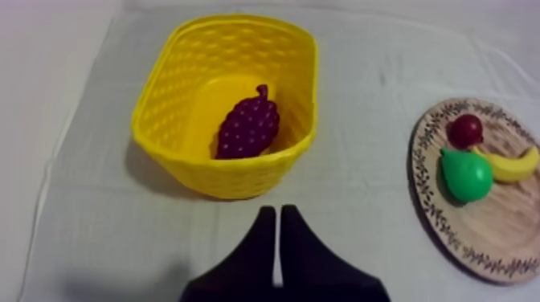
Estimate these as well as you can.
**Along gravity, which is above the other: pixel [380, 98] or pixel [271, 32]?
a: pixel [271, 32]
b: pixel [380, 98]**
a

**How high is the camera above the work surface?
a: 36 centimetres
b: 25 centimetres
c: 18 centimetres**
a

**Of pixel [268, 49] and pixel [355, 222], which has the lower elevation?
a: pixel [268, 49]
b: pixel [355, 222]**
b

